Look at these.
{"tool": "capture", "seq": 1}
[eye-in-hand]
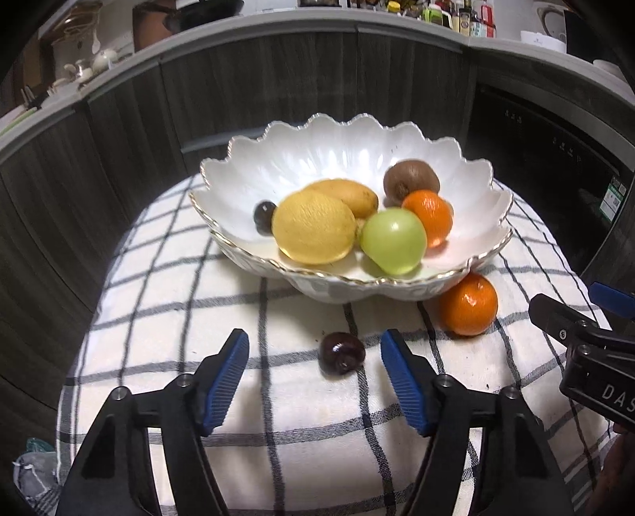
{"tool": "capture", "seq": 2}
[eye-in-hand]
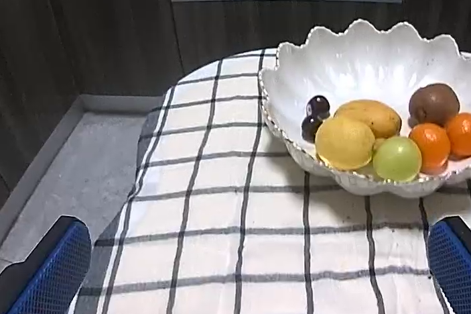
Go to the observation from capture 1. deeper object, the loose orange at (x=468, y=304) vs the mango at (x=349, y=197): mango
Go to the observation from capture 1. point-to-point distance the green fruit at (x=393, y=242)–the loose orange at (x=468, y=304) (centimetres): 6.6
